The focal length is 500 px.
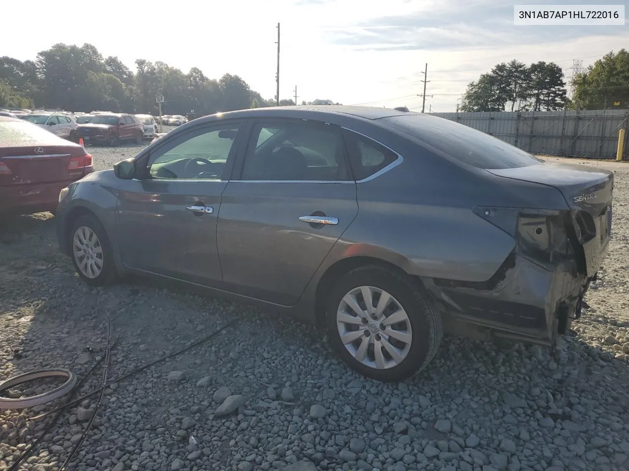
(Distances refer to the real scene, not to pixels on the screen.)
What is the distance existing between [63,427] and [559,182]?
10.3 ft

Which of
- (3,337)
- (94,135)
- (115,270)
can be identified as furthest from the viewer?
(94,135)

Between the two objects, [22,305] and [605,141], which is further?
[605,141]

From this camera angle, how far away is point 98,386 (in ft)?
10.6

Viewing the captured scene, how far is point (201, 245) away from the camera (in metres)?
3.94

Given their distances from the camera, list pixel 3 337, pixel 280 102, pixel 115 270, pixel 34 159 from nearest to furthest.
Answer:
1. pixel 3 337
2. pixel 115 270
3. pixel 34 159
4. pixel 280 102

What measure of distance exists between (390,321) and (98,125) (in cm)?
2554

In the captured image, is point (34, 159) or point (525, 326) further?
point (34, 159)

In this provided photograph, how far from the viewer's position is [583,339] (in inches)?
146

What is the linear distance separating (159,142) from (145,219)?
0.68m

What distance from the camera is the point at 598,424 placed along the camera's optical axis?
2.80m

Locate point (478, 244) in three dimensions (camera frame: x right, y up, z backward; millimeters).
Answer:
(905, -47, -2730)

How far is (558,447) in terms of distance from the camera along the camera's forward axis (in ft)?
8.64

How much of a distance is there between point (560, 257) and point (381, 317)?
1.08 metres

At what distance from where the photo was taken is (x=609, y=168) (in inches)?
729

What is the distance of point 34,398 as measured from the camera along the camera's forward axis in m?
2.98

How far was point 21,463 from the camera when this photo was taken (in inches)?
101

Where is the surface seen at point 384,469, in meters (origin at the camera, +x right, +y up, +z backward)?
(0.35, -1.18, -2.50)

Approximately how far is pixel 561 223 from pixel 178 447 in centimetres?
240

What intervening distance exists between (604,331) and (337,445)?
8.05 feet

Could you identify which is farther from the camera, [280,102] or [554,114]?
[280,102]

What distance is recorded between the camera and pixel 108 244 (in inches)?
185

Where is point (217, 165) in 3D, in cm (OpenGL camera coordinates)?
(-79, 57, -402)
